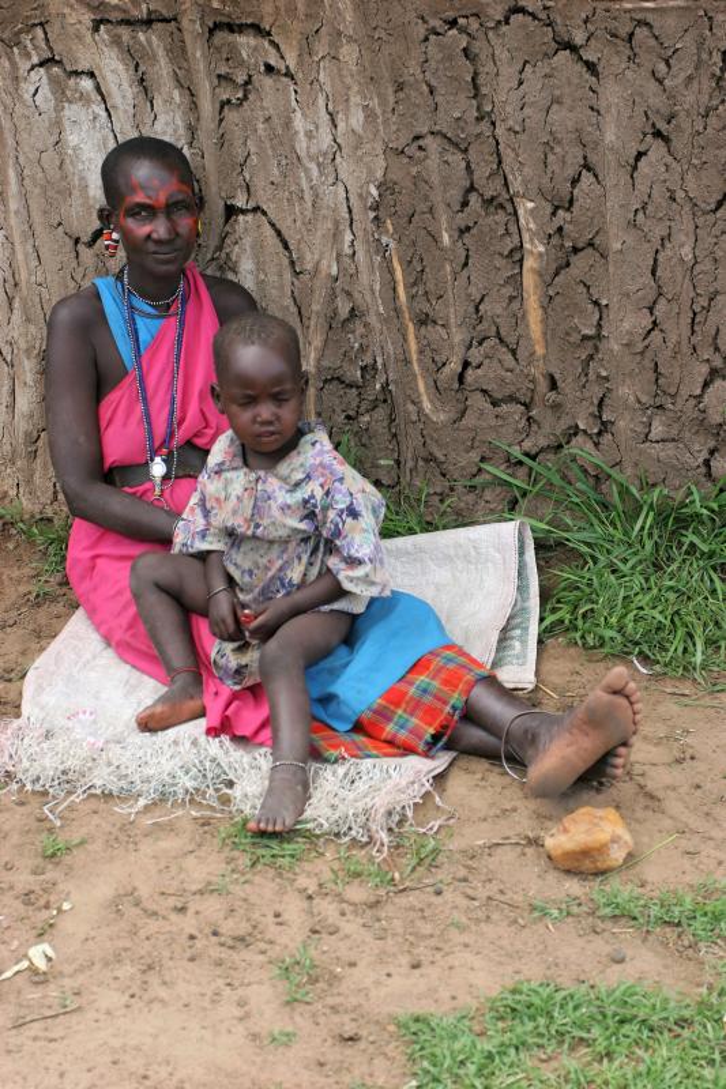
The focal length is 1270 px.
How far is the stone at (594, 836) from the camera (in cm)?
264.8
